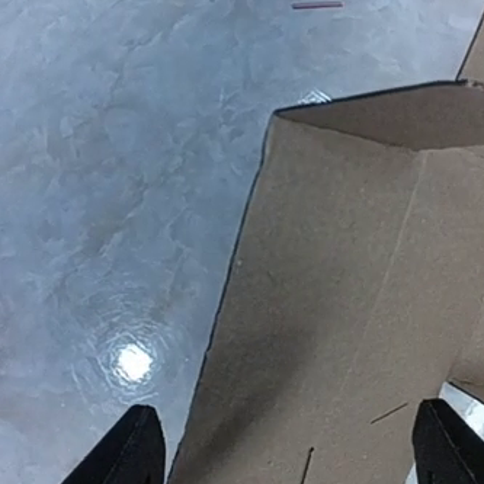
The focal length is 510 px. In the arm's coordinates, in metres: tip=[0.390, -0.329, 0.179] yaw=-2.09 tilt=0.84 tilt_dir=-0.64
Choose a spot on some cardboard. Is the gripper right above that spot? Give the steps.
Cardboard: pixel (426, 247)
Spot straight below the gripper: (270, 413)
Error right in the picture ≈ 0.054 m
Error up in the picture ≈ 0.048 m
Picture right, in the arm's axes = (cos(yaw), sin(yaw)) = (cos(-2.09), sin(-2.09)) = (-0.496, -0.868)
Picture up, in the arm's axes = (-sin(yaw), cos(yaw)) = (0.868, -0.496)
Move = error right · picture right + error up · picture up = 0.054 · (-0.496, -0.868) + 0.048 · (0.868, -0.496) = (0.015, -0.071) m
New position = tip + move = (0.390, -0.329) + (0.015, -0.071) = (0.405, -0.400) m
Distance to move = √(0.015² + (-0.071)²) = 0.073 m
Lined up (within 0.02 m)? 0.073 ≥ 0.02, so no
